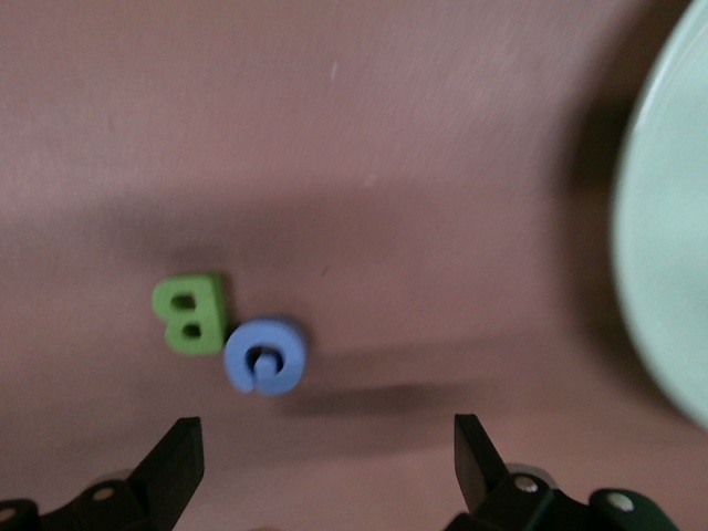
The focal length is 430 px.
1. Which one is more in the foreground, pixel x=285, y=418 or pixel x=218, y=38?
pixel x=218, y=38
2. Which one is more in the foreground, pixel x=114, y=398 or pixel x=285, y=149?
pixel x=285, y=149
3. Looking at this photo, what's the depth of pixel x=93, y=318?
approximately 0.173 metres
